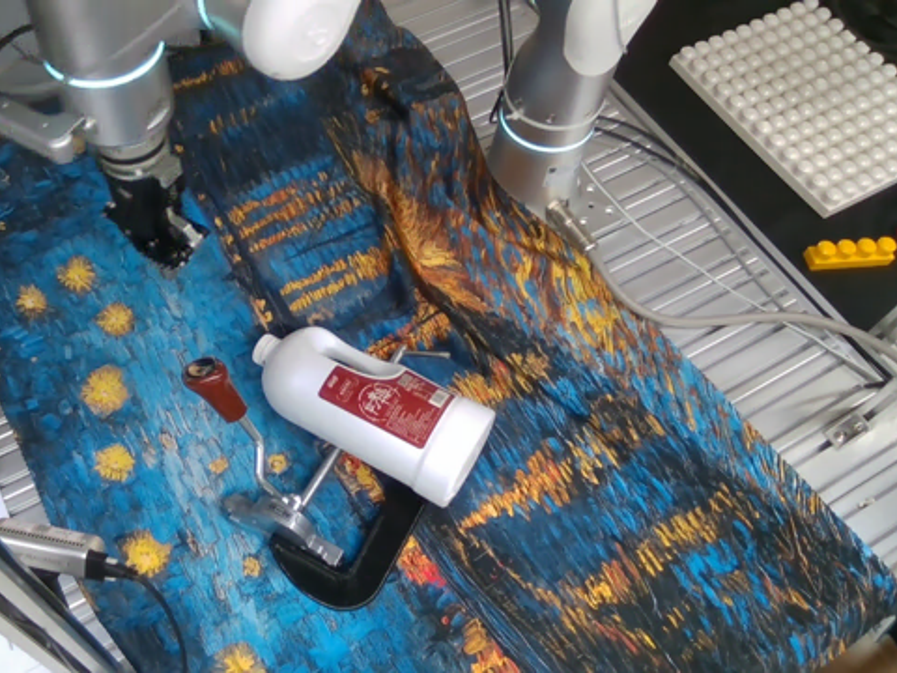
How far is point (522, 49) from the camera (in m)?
1.039
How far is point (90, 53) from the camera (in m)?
0.680
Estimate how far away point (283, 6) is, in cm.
62.7
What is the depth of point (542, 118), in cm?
106.6
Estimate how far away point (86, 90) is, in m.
0.714
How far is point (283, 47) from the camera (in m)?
0.649
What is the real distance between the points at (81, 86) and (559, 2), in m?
0.518
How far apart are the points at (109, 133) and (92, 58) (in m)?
0.083
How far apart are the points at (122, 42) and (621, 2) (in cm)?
53.5
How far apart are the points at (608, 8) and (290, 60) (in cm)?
42.4
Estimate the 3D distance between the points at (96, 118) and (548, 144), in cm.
59.8
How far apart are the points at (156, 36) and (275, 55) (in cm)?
12.9
